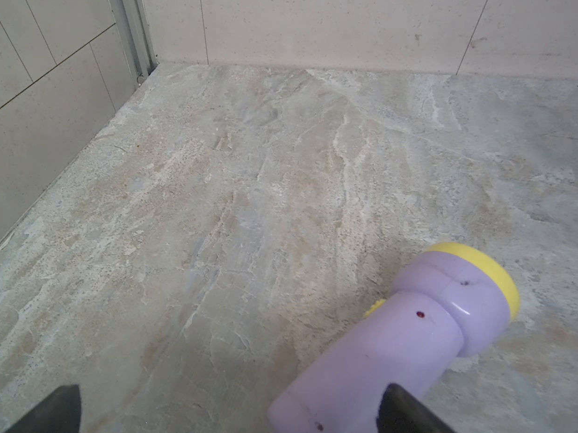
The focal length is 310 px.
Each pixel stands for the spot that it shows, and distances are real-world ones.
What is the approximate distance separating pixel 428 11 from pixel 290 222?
308 millimetres

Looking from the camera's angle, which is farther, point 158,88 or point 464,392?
point 158,88

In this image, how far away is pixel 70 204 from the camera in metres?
0.229

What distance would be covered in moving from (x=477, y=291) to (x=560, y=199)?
145mm

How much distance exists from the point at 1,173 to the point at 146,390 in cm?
22.8

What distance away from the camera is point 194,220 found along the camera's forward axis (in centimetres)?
22.4

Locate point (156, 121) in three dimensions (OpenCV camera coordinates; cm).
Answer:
(-13.8, -9.2, 30.5)

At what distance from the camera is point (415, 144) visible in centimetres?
28.5

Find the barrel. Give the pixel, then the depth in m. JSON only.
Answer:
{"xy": [391, 360], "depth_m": 0.139}

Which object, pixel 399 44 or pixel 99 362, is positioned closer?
pixel 99 362

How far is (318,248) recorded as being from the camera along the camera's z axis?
214 mm

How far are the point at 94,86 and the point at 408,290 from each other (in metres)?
0.370

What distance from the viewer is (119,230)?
8.44 inches

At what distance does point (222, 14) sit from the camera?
41.0 centimetres

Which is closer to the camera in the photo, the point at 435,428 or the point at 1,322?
the point at 435,428

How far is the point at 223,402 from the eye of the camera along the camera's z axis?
0.151 meters

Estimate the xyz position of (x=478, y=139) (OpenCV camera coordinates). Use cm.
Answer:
(14.9, -5.8, 29.1)

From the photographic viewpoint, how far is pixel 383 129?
299mm
